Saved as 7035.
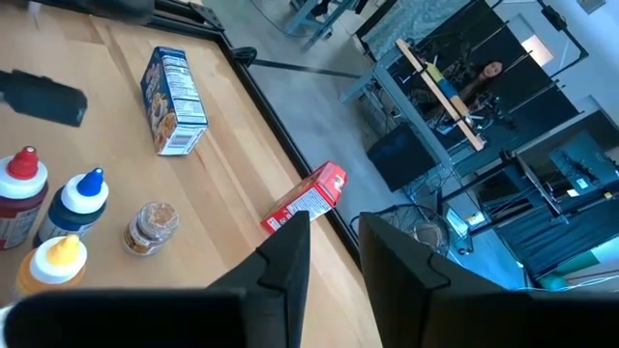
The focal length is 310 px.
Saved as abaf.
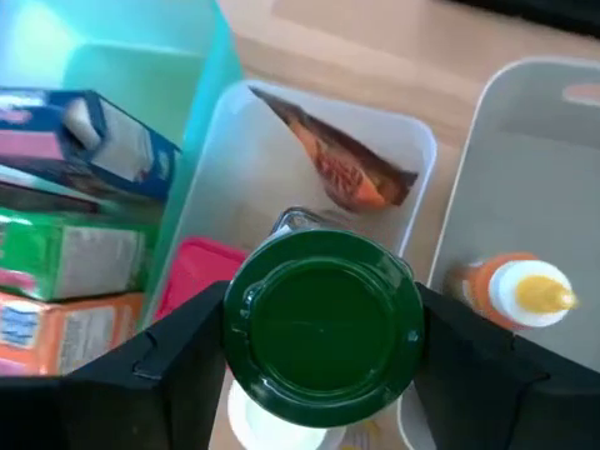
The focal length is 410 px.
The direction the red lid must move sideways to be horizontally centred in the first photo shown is right.
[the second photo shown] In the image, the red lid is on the left.
